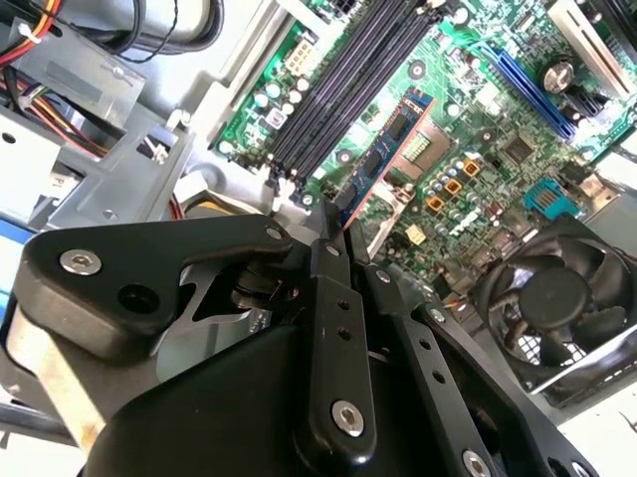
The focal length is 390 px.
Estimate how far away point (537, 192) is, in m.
0.314
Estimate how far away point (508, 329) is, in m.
0.267
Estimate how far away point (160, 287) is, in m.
0.073
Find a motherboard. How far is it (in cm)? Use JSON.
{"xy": [530, 81], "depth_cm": 26.4}
